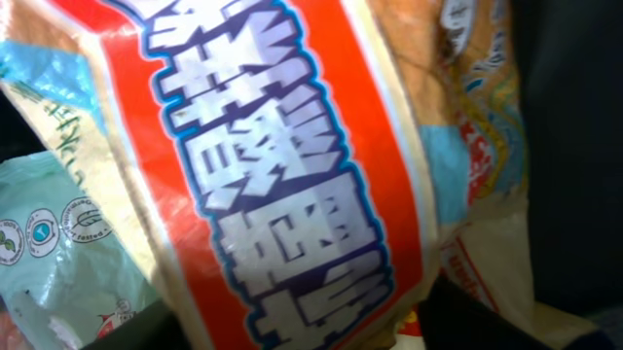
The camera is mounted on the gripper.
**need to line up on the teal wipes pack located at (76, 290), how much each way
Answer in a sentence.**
The alignment correction needed for the teal wipes pack located at (76, 290) in the gripper's own frame is 7.2 cm left and 0.2 cm down.

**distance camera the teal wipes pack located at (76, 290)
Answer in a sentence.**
The z-distance from the camera to the teal wipes pack located at (76, 290) is 9.6 cm.

